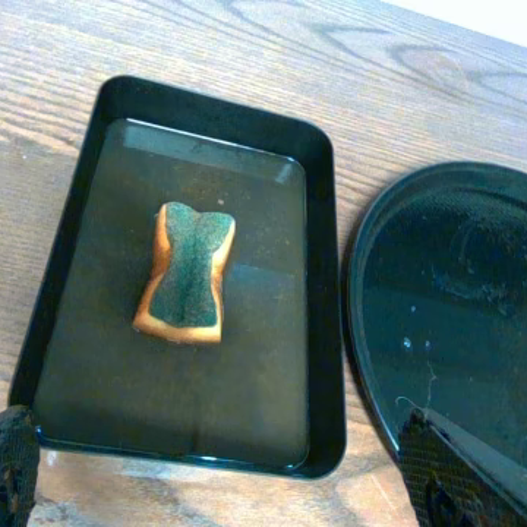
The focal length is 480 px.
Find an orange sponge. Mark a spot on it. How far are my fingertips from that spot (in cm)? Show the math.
Where the fingertips would meet: pixel (215, 432), depth ≈ 9.5 cm
Orange sponge: pixel (186, 275), depth ≈ 30.1 cm
Ahead = object depth - fingertip depth = 30.1 - 9.5 = 20.6 cm
Right of the fingertips ≈ -2.0 cm
Down from the fingertips ≈ -2.6 cm
Distance = sqrt(ahead^2 + right^2 + down^2) = sqrt(20.6^2 + (-2.0)^2 + (-2.6)^2) = 20.9 cm
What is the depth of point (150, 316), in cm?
29.1
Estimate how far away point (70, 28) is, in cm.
42.2
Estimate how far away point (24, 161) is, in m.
0.35
